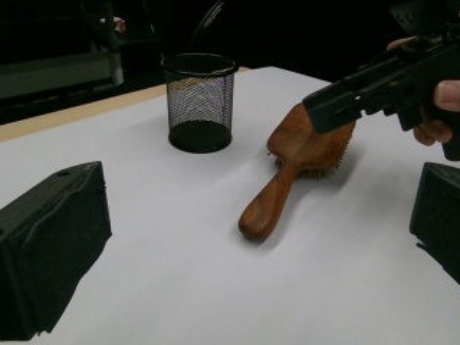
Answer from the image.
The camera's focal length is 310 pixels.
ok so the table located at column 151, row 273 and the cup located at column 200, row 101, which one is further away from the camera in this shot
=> The cup, I'd say.
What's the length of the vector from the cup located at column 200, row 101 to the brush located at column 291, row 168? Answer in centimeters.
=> It comes to 13 cm.
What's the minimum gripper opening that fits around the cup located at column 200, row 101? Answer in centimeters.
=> Around 8 cm, I'd say.
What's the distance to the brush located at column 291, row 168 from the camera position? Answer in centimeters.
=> Around 31 cm.
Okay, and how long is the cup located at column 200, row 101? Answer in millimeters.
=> Roughly 129 mm.
